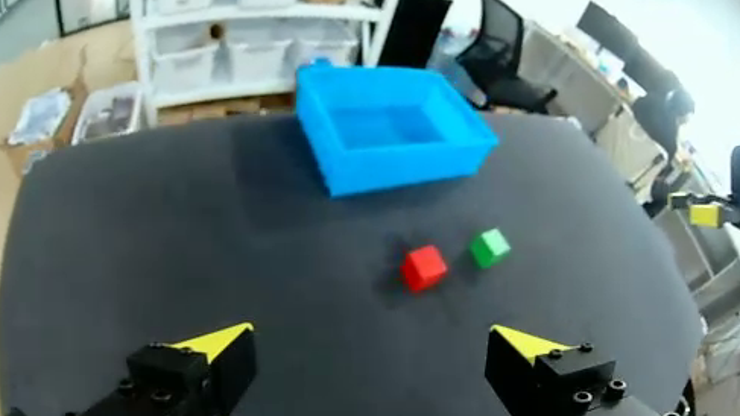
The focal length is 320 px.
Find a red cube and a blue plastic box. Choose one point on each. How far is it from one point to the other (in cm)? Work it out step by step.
Red cube: pixel (423, 269), depth ≈ 29.7 cm
Blue plastic box: pixel (385, 128), depth ≈ 45.4 cm
Offset across the image ≈ 17.8 cm
Depth offset = 45.4 - 29.7 = 15.7 cm
Straight-line distance = sqrt(offset across the image^2 + depth offset^2) = sqrt(17.8^2 + 15.7^2) = 23.7 cm
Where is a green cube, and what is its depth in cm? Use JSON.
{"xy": [490, 246], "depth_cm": 33.8}
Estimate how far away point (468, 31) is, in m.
2.041
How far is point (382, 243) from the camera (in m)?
0.334
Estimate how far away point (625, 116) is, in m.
1.367
